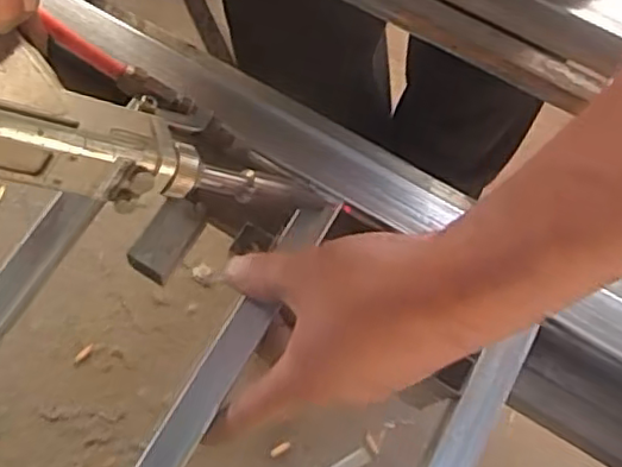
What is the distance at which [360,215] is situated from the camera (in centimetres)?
41.1

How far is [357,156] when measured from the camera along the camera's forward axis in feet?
1.420

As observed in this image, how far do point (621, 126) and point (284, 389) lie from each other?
0.181 m

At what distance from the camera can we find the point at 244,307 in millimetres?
389

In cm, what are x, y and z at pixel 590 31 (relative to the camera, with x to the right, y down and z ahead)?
(17.5, -12.9, 46.7)

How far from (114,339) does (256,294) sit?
2.678ft

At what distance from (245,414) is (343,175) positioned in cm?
14.4

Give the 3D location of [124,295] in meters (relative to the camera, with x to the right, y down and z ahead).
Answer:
(-0.301, 0.099, 1.143)

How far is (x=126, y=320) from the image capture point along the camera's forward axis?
1139mm

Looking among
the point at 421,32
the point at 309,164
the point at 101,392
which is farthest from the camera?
the point at 101,392

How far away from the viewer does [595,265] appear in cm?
26.5

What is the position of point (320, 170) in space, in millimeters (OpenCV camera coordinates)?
(5, -37, 417)

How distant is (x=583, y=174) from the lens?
0.264m

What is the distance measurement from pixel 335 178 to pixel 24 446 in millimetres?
861

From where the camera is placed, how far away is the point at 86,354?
1111 millimetres

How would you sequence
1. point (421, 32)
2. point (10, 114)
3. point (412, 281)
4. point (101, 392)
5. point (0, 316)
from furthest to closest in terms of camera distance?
point (101, 392) → point (421, 32) → point (0, 316) → point (412, 281) → point (10, 114)

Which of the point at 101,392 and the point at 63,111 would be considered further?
the point at 101,392

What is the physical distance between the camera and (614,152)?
25.7 cm

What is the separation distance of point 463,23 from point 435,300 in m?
0.251

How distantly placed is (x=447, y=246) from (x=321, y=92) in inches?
23.46

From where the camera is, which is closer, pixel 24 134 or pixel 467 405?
pixel 24 134

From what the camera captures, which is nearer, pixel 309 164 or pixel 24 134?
pixel 24 134

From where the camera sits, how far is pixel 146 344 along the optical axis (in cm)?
114.4
